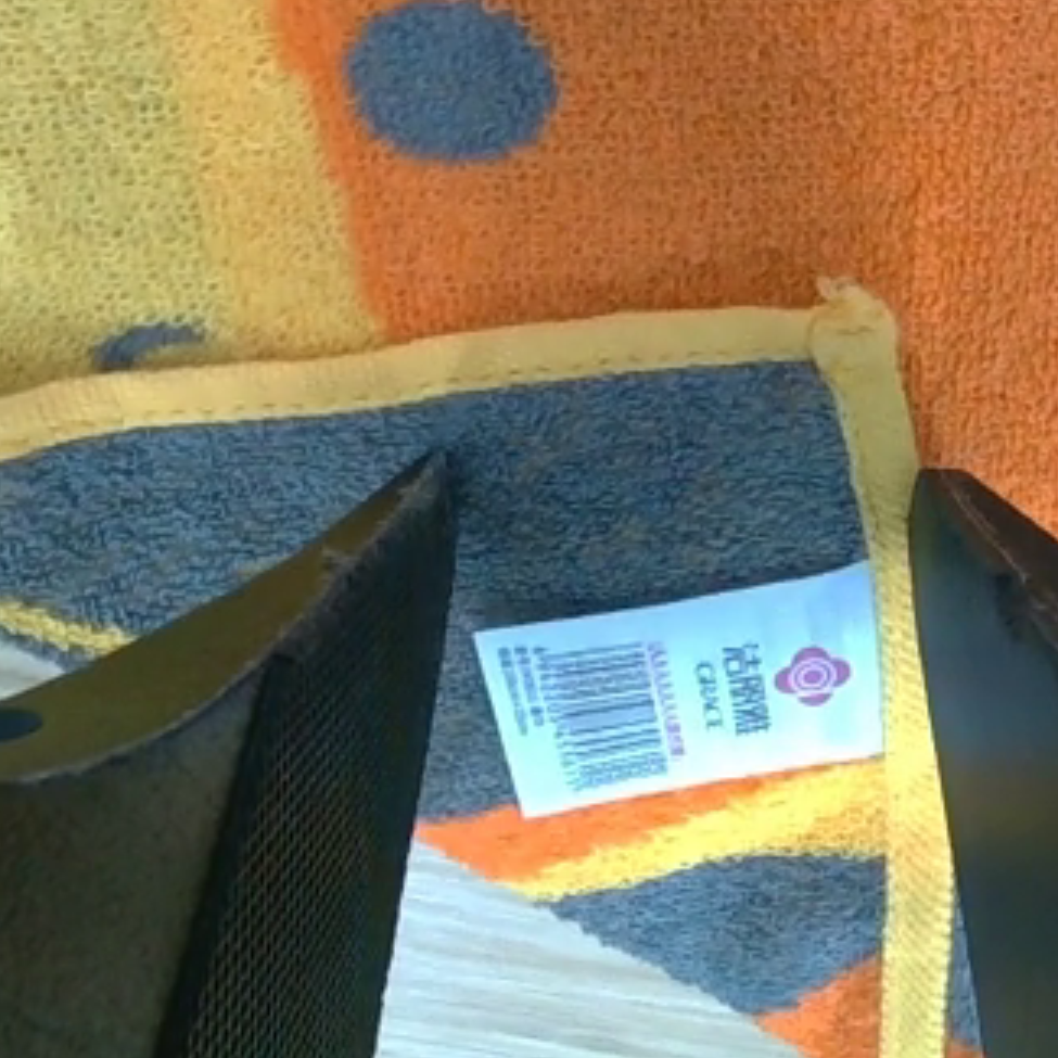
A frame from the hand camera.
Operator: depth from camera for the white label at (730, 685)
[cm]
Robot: The camera is 16.2 centimeters from the white label at (730, 685).
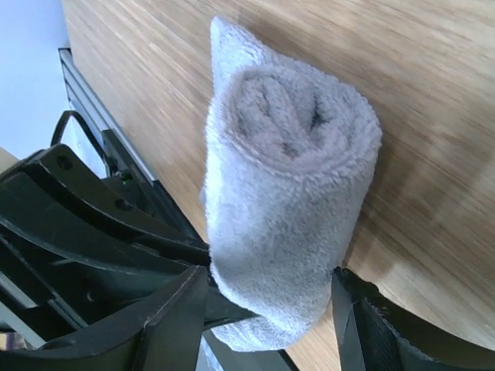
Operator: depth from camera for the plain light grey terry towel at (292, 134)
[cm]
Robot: The camera is 13.1 centimeters from the plain light grey terry towel at (292, 134).
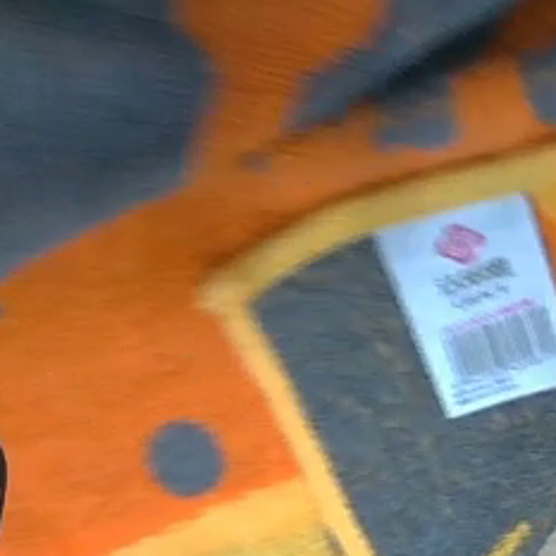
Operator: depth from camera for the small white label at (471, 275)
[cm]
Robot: The camera is 19.3 centimeters from the small white label at (471, 275).
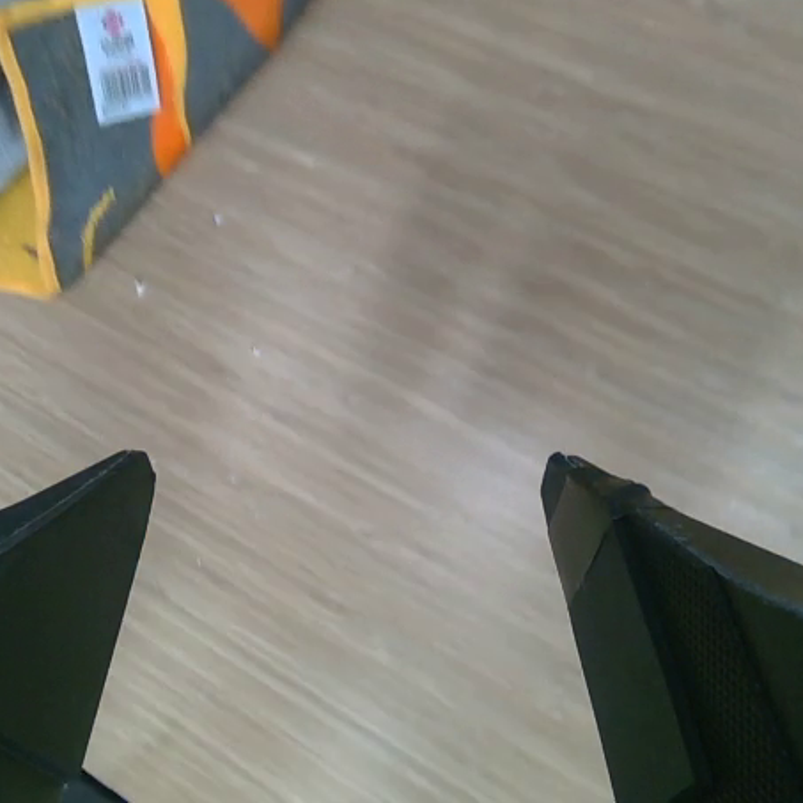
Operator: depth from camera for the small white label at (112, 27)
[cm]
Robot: The camera is 29.3 centimeters from the small white label at (112, 27).
